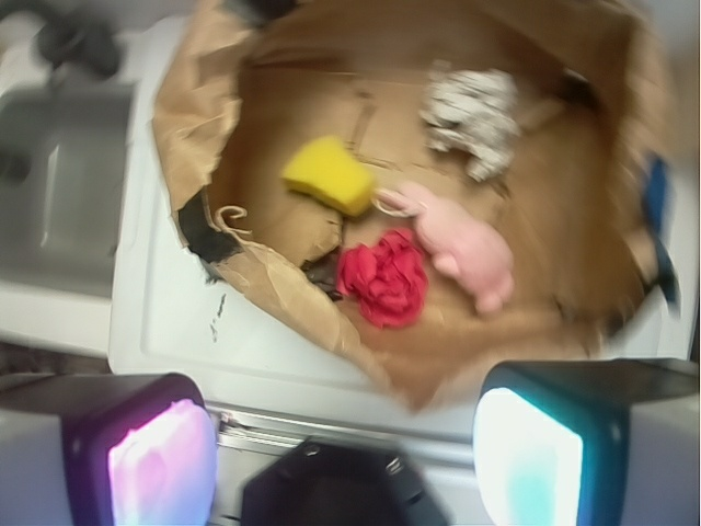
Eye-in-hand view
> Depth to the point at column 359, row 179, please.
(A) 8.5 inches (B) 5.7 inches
(A)
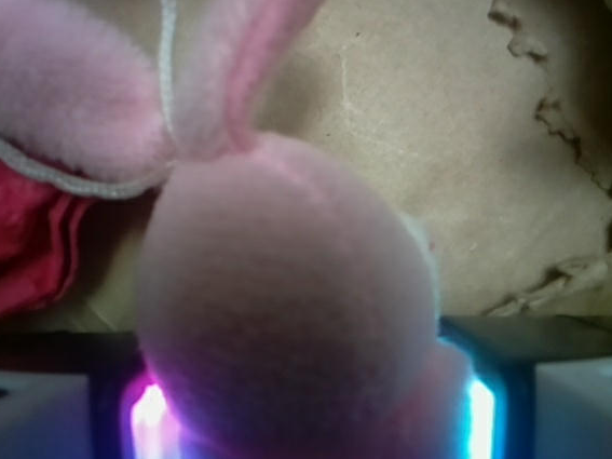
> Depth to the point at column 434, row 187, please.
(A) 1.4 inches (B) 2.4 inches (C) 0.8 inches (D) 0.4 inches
(B)
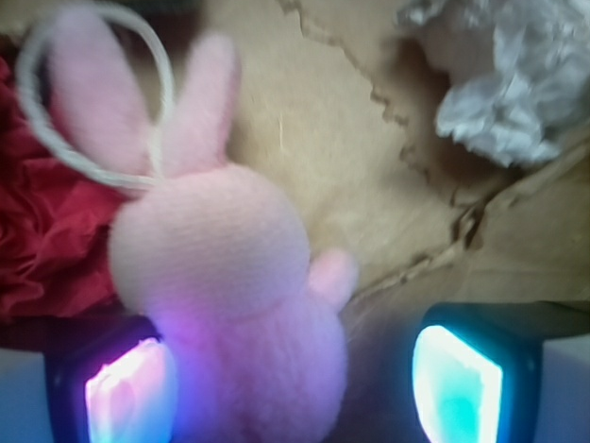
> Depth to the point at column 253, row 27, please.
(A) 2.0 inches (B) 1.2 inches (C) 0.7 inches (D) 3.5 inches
(D)
